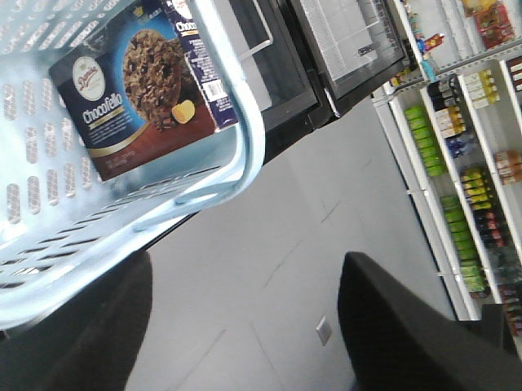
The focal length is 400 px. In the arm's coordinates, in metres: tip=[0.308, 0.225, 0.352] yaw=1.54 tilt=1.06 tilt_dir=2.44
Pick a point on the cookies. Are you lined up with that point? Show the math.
Cookies: at (134, 89)
Spot straight below the gripper: (49, 301)
Offset right in the picture ≈ 0.059 m
Offset up in the picture ≈ 0.175 m
Picture right, in the arm's axes = (cos(yaw), sin(yaw)) = (cos(1.54), sin(1.54)) = (0.031, 1.000)
Picture up, in the arm's axes = (-sin(yaw), cos(yaw)) = (-1.000, 0.031)
Move = offset right · picture right + offset up · picture up = 0.059 · (0.031, 1.000) + 0.175 · (-1.000, 0.031) = (-0.173, 0.064) m
Goal = tip + move = (0.308, 0.225) + (-0.173, 0.064) = (0.135, 0.289) m
Length of the move = √((-0.173)² + 0.064²) = 0.184 m
Lined up (within 0.02 m)? 0.184 ≥ 0.02, so no
